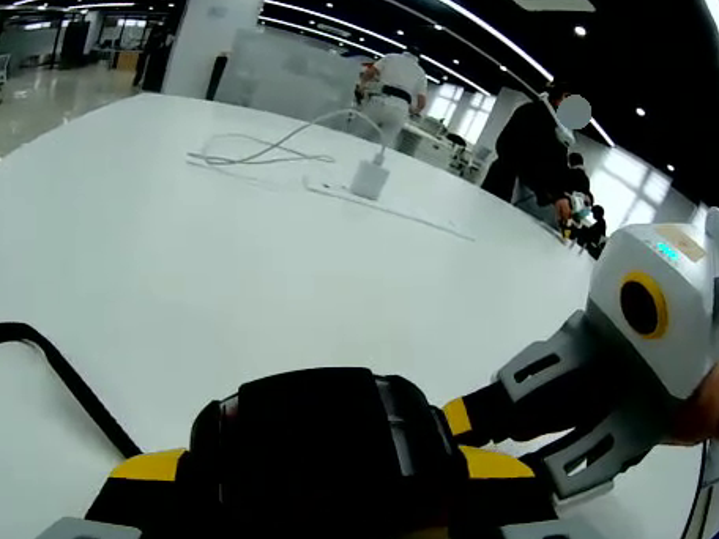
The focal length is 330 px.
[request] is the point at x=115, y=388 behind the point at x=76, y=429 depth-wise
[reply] Yep
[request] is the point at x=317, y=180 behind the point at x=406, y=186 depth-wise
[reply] Nope
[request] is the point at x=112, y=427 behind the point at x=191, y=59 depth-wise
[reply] Nope
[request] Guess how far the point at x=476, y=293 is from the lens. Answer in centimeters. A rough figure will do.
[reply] 38 cm
